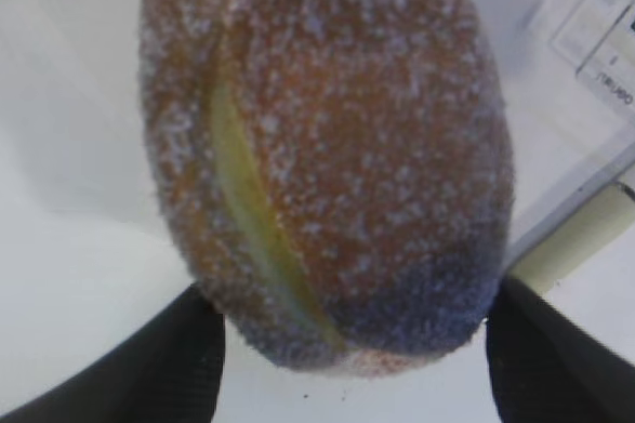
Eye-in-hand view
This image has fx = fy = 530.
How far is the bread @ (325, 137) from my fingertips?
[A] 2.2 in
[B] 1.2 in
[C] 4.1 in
A

